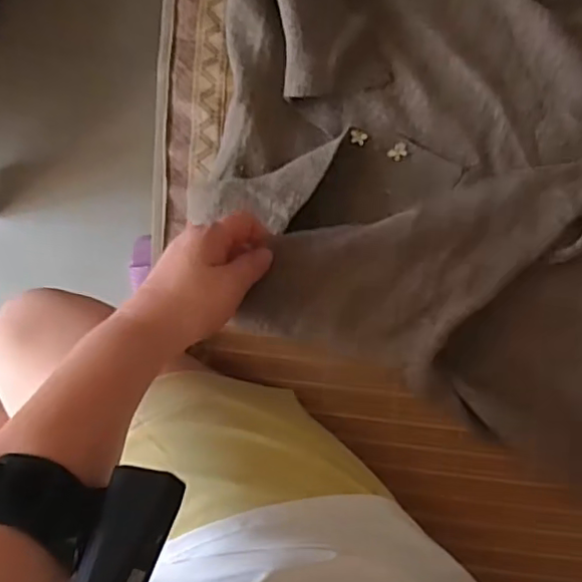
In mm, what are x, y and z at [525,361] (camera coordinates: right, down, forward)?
(197, 59, 457)

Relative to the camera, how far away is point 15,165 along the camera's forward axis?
1.072m

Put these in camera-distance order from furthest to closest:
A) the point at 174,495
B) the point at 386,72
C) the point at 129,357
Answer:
the point at 386,72
the point at 129,357
the point at 174,495

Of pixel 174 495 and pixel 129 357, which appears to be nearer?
pixel 174 495

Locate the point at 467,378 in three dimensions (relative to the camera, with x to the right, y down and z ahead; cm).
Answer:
(14.3, 7.1, 44.6)

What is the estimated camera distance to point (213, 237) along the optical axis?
40.4 cm

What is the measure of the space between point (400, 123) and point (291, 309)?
0.180 m

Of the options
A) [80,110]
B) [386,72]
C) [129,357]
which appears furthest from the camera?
[80,110]

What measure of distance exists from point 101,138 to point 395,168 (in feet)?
2.815

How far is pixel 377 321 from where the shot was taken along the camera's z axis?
433mm

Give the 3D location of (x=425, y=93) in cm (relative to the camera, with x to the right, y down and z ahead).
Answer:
(11.1, -15.3, 48.0)

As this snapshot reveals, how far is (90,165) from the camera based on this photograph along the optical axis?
1.206 m

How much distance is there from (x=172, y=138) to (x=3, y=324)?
0.639 ft

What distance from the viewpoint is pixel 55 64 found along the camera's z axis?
1.100 meters

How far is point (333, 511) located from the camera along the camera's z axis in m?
0.378

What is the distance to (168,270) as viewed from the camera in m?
0.383

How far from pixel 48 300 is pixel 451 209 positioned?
316 millimetres

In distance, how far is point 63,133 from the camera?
1.141 m

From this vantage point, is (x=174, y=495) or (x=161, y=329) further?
(x=161, y=329)

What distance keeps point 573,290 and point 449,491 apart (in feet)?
0.669

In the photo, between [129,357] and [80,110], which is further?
[80,110]

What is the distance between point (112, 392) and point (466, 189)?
11.96 inches

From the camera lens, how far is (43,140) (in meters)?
1.108
